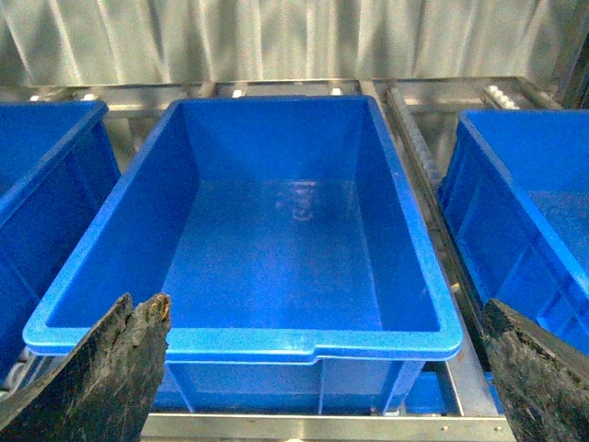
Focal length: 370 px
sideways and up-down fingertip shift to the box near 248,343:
4.3 cm to the left / 14.8 cm down
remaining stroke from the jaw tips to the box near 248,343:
12.0 cm
